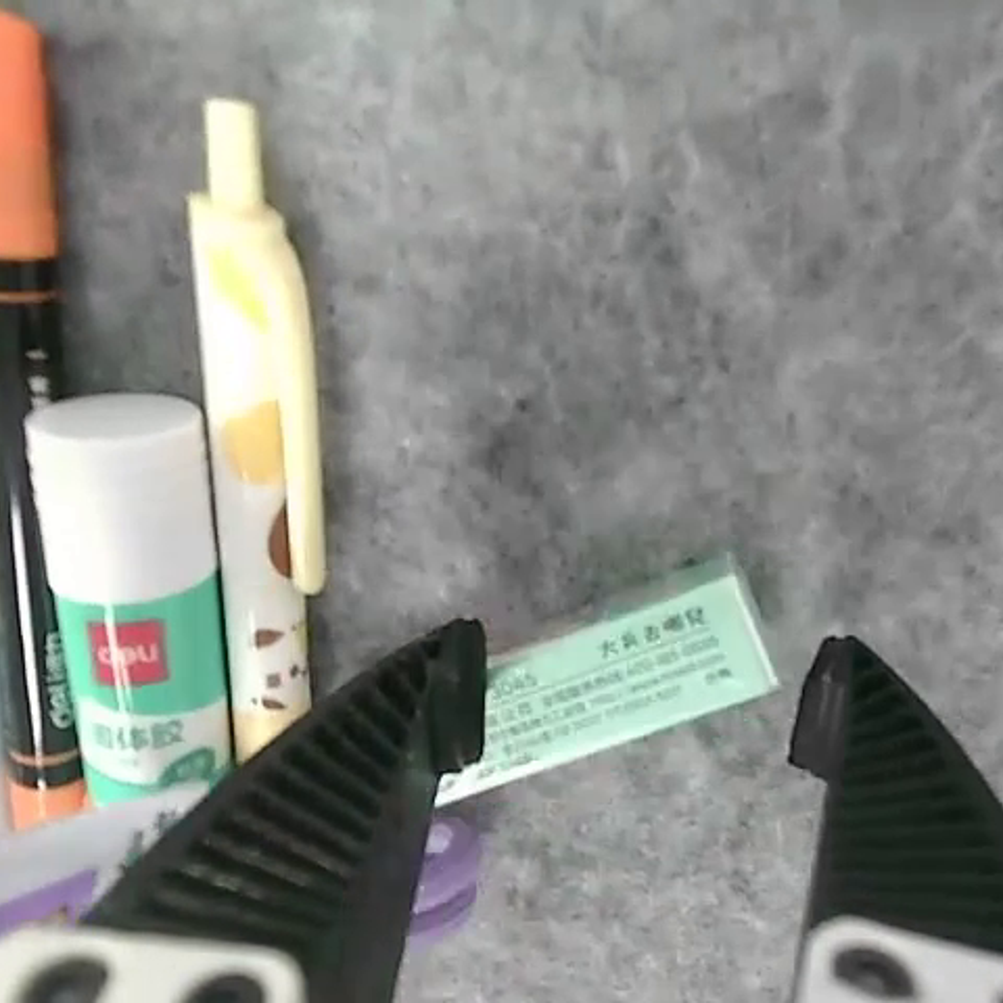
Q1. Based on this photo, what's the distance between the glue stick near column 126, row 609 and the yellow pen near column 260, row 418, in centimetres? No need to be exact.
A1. 3

